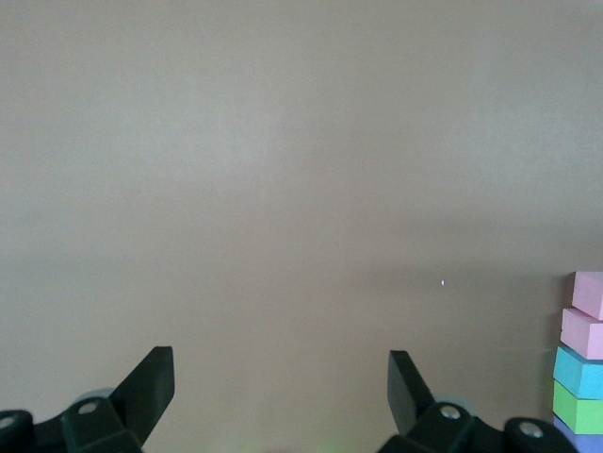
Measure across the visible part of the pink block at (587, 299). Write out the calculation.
True size ~ 6.9 cm
Endpoints: (587, 272), (587, 314)
Size in pixels = 314 - 272 = 42 px
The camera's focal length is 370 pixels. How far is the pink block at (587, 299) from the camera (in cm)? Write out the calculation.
Depth = focal length * true size / size in pixels = 370 * 6.9 / 42 = 60.8 cm
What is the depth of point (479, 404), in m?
0.642
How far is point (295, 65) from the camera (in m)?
0.587
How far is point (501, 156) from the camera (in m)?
0.591
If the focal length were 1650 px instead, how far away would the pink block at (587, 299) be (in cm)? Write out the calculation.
Depth = focal length * true size / size in pixels = 1650 * 6.9 / 42 = 271.1 cm
